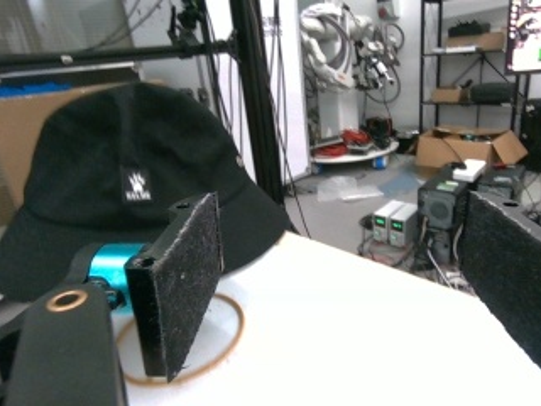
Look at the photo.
Prompt: From the camera, how far is the surface at [137, 158]?
Response: I'd estimate 34.3 centimeters.

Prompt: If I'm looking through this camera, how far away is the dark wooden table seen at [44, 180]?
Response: This image doesn't seem to have a dark wooden table in it.

